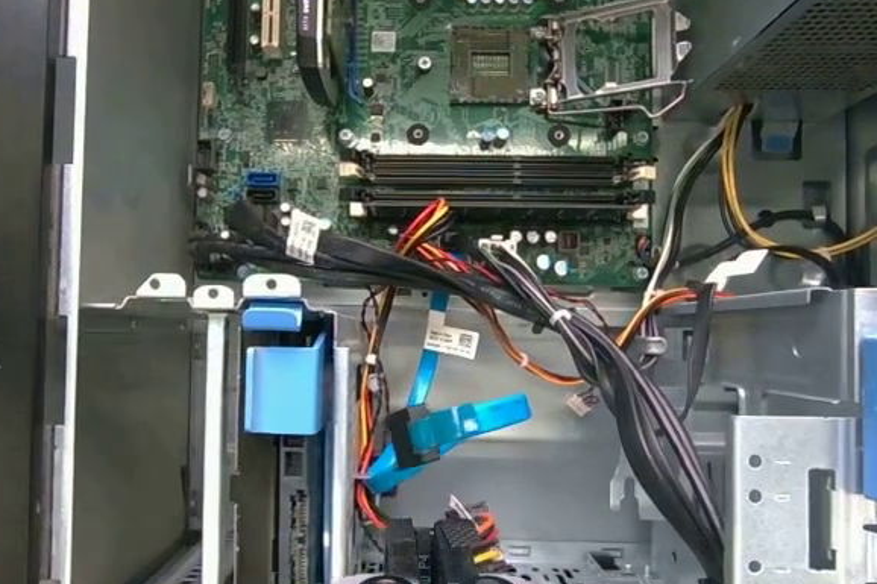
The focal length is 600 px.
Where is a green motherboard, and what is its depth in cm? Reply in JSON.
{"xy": [440, 59], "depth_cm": 32.4}
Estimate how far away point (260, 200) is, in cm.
31.8
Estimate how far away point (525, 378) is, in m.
0.333
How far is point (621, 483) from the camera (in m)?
0.272
